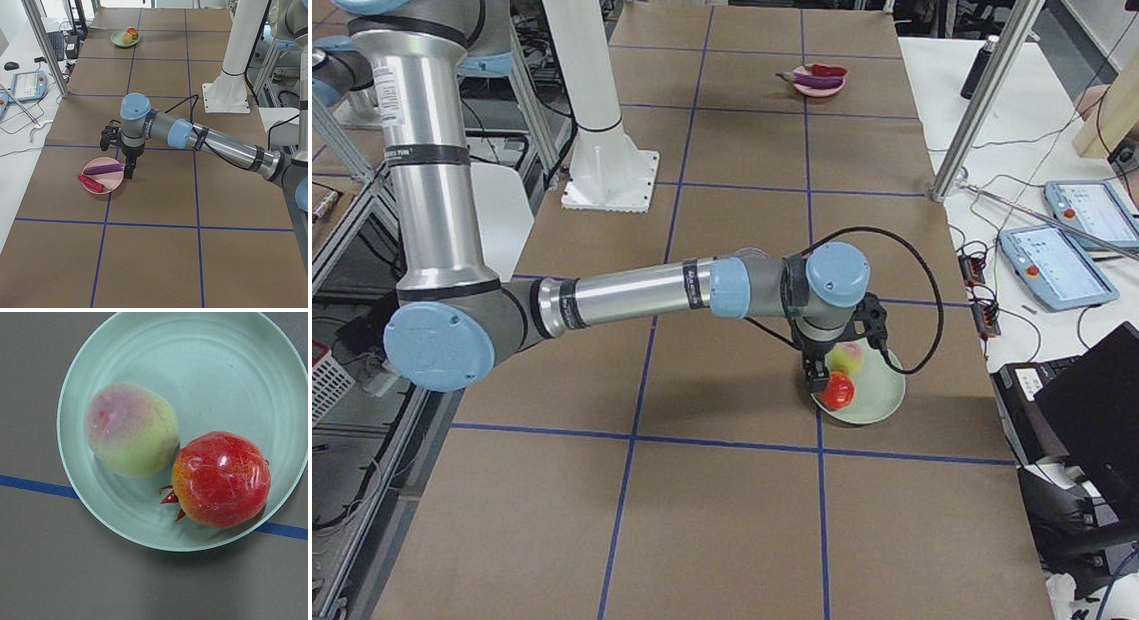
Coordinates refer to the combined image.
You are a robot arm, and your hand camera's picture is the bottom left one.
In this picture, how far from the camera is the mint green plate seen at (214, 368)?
Around 15.2 in.

